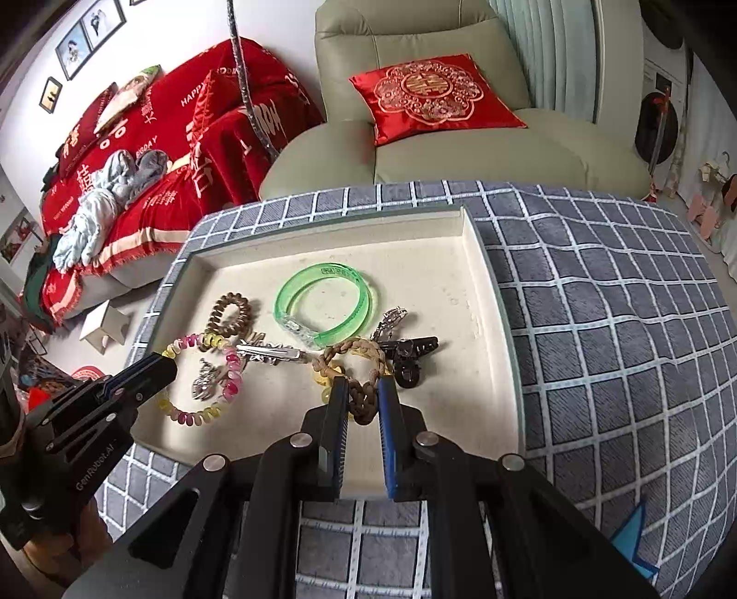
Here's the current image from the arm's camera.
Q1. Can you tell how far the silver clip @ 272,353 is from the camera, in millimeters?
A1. From the viewpoint of this photo, the silver clip @ 272,353 is 204 mm away.

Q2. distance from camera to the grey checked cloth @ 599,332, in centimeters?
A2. The grey checked cloth @ 599,332 lies at roughly 16.0 cm from the camera.

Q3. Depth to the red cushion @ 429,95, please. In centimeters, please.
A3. Seen from the camera, the red cushion @ 429,95 lies at a depth of 56.3 cm.

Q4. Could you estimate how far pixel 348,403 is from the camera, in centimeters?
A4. Pixel 348,403 appears at a camera distance of 11.1 cm.

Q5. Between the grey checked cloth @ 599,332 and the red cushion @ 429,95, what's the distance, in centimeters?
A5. The distance separating the grey checked cloth @ 599,332 and the red cushion @ 429,95 is roughly 71.4 cm.

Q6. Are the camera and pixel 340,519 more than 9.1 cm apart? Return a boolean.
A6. True

